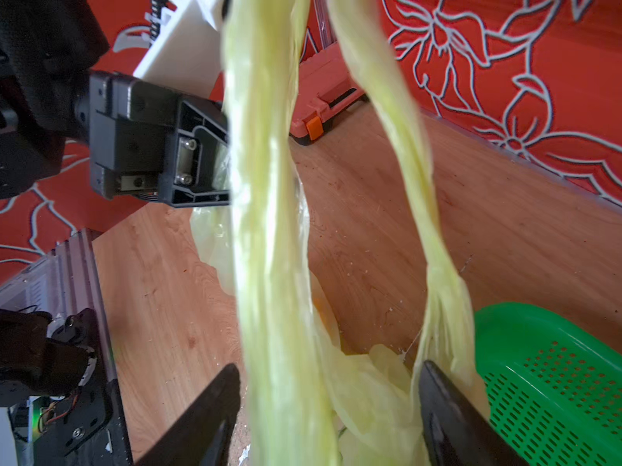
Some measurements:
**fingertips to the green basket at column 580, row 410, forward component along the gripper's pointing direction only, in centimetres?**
Roughly 10.2 cm ahead of the tips.

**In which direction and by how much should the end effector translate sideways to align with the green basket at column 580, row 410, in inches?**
Looks like 10.1 in right.

